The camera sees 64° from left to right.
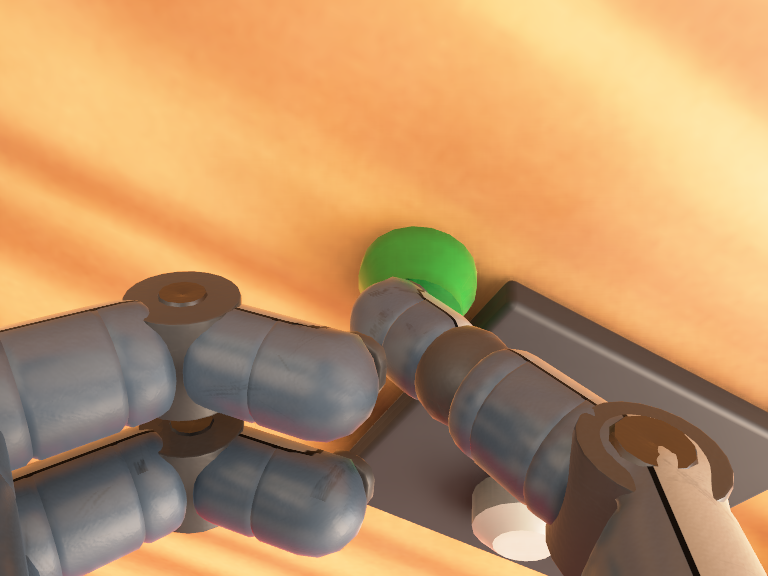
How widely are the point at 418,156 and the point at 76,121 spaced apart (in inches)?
2.91

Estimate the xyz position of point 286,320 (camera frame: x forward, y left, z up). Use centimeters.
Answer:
(8.5, 1.3, -0.4)

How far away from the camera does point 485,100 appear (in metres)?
0.118

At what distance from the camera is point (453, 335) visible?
0.105 metres

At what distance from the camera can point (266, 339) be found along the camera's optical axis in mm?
81

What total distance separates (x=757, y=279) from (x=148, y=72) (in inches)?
5.43

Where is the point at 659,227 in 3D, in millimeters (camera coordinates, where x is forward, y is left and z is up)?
(132, -59, 13)

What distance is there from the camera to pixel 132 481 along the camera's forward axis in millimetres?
88

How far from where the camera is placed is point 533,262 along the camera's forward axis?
0.466 feet

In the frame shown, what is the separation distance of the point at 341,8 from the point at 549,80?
4.0 cm

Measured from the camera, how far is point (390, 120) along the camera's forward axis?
4.85 inches

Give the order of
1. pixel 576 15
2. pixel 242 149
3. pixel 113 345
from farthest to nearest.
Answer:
pixel 242 149 > pixel 576 15 > pixel 113 345

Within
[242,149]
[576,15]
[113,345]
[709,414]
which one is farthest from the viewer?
[709,414]

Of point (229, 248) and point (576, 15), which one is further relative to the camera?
point (229, 248)

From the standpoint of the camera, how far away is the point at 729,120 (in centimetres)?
11.5

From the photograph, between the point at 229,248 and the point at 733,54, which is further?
the point at 229,248

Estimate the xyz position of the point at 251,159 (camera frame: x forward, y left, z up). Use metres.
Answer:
(0.133, 0.029, 0.028)

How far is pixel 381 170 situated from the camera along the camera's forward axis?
131 millimetres

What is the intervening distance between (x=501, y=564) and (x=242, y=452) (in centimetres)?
17.9

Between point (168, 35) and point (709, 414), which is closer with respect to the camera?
point (168, 35)

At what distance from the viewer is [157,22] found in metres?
0.116

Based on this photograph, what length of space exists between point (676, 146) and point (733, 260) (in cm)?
3.3
